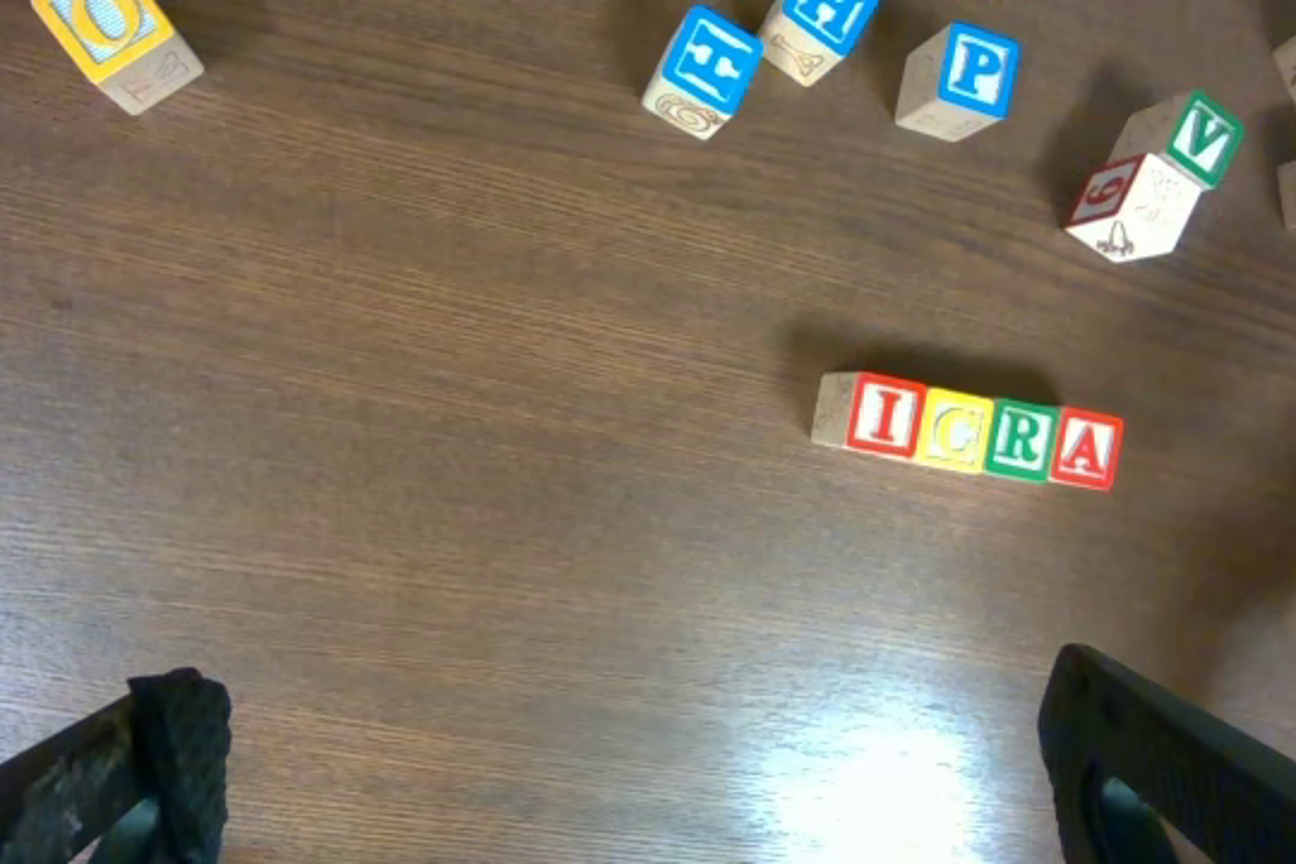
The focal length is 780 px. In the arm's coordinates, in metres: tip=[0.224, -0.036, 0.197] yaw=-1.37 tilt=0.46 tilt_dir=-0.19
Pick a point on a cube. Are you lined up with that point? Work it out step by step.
Cube: at (116, 34)
Where the gripper would land: (506, 502)
Error right in the picture: about -0.123 m
Error up in the picture: about 0.153 m
Picture right, in the arm's axes = (cos(yaw), sin(yaw)) = (cos(-1.37), sin(-1.37)) = (0.199, -0.980)
Picture up, in the arm's axes = (-sin(yaw), cos(yaw)) = (0.980, 0.199)
Move = error right * picture right + error up * picture up = -0.123 * (0.199, -0.980) + 0.153 * (0.980, 0.199) = (0.125, 0.151) m
New position = tip + move = (0.224, -0.036) + (0.125, 0.151) = (0.349, 0.115) m
Length of the move = sqrt(0.125^2 + 0.151^2) = 0.196 m
Lined up (within 0.02 m)? 0.196 >= 0.02, so no
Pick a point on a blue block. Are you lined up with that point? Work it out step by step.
Blue block: at (980, 68)
Where the gripper would land: (506, 502)
Error right in the picture: about 0.178 m
Error up in the picture: about 0.168 m
Picture right, in the arm's axes = (cos(yaw), sin(yaw)) = (cos(-1.37), sin(-1.37)) = (0.199, -0.980)
Picture up, in the arm's axes = (-sin(yaw), cos(yaw)) = (0.980, 0.199)
Move = error right * picture right + error up * picture up = 0.178 * (0.199, -0.980) + 0.168 * (0.980, 0.199) = (0.200, -0.141) m
New position = tip + move = (0.224, -0.036) + (0.200, -0.141) = (0.424, -0.177) m
Length of the move = sqrt(0.200^2 + (-0.141)^2) = 0.245 m
Lined up (within 0.02 m)? 0.245 >= 0.02, so no
